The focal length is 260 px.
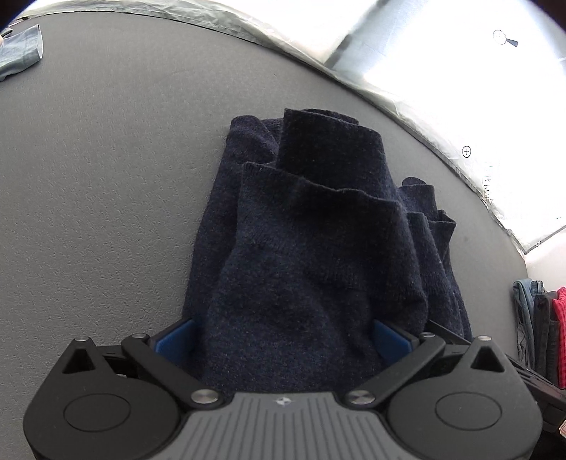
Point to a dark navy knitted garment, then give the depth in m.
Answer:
[311, 254], 0.142 m

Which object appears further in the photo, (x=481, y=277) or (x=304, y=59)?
(x=481, y=277)

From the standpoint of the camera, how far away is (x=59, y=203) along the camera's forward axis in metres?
0.14

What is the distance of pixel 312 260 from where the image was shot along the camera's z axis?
141 mm

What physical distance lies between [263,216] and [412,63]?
1.350 ft

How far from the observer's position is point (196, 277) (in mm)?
154

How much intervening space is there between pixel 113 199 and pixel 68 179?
47 millimetres

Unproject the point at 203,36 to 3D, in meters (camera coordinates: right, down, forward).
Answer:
(-0.117, -0.328, 0.276)

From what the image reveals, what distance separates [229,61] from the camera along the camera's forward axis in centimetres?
27.3

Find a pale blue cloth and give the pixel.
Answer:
[21,53]

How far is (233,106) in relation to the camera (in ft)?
0.80

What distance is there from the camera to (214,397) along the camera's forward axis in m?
0.06

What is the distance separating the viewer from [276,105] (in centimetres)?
27.4

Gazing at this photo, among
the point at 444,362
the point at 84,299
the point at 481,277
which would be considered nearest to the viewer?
the point at 444,362

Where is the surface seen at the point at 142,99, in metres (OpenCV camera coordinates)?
(-0.137, -0.153, 0.196)

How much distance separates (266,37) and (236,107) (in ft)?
0.67

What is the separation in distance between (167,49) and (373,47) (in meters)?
0.31

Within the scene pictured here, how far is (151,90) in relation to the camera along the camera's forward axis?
204 mm

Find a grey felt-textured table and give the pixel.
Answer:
(105, 184)

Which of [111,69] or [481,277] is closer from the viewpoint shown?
[111,69]
